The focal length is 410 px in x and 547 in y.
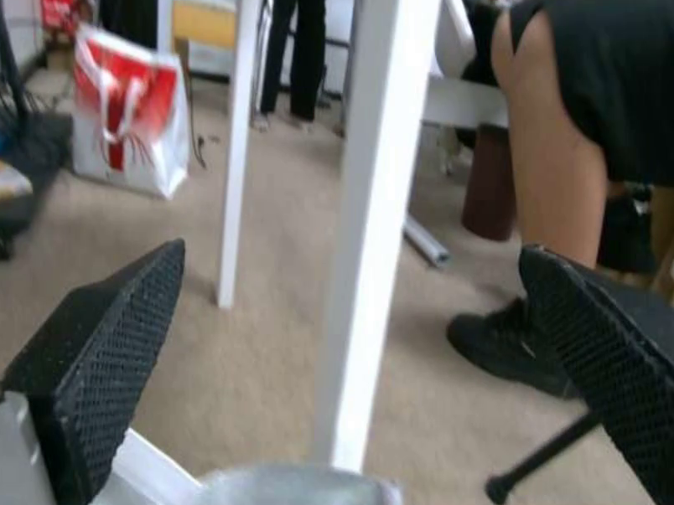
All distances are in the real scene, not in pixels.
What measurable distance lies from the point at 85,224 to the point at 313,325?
0.613m

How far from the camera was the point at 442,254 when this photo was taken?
120.3cm

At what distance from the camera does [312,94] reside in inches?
85.29

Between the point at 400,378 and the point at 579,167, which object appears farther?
the point at 400,378

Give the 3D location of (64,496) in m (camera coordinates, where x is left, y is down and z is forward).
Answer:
(0.050, 0.034, 0.073)

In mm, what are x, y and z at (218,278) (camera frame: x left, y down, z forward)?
(248, 40, 841)

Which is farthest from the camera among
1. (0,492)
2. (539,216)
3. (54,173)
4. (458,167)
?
(458,167)

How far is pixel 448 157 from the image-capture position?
212.8 centimetres

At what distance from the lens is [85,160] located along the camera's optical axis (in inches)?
44.52

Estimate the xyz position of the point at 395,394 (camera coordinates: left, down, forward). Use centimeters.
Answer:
(-10.5, 19.3, 75.7)

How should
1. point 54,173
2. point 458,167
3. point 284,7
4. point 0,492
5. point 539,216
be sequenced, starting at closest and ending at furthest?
point 0,492 → point 539,216 → point 54,173 → point 284,7 → point 458,167

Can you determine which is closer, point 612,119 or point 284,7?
point 612,119

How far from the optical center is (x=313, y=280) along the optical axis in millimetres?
1012

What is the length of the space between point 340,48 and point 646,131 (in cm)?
243.7

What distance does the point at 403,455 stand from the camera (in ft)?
2.135

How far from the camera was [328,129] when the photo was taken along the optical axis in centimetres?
229.0

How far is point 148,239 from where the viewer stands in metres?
0.997

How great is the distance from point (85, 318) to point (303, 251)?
1.038 metres

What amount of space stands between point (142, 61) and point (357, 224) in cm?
105.6

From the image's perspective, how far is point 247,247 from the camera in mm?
1072

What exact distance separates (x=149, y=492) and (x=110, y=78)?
1061 millimetres

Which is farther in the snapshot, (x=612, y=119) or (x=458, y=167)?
(x=458, y=167)

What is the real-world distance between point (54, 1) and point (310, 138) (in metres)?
1.373
